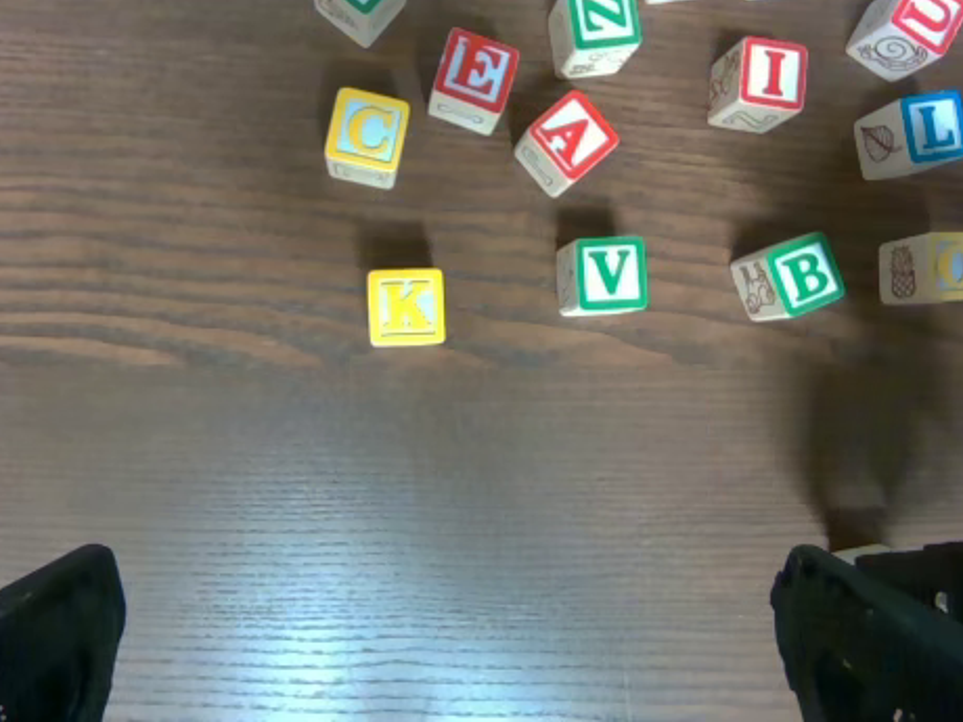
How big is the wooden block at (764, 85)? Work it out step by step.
Actual span ≈ 4.1 cm
Opposite edges: (709, 80), (805, 90)
Span in the image = sqrt((805 - 709)^2 + (90 - 80)^2) = 97 px
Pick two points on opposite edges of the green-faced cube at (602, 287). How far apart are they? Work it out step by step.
Actual span ≈ 3.1 cm
Opposite edges: (600, 240), (604, 315)
Span in the image = sqrt((604 - 600)^2 + (315 - 240)^2) = 75 px
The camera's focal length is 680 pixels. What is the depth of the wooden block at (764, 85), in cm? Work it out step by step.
Depth = focal length * actual span / span in the image = 680 * 4.1 / 97 = 28.7 cm
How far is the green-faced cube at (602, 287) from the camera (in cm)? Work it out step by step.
Depth = focal length * actual span / span in the image = 680 * 3.1 / 75 = 28.1 cm
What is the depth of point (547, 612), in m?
0.308
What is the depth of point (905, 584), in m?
0.257
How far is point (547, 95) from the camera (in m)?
0.314
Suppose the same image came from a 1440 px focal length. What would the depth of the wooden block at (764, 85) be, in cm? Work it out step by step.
Depth = focal length * actual span / span in the image = 1440 * 4.1 / 97 = 60.9 cm
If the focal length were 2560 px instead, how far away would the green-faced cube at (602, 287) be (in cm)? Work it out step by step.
Depth = focal length * actual span / span in the image = 2560 * 3.1 / 75 = 105.8 cm
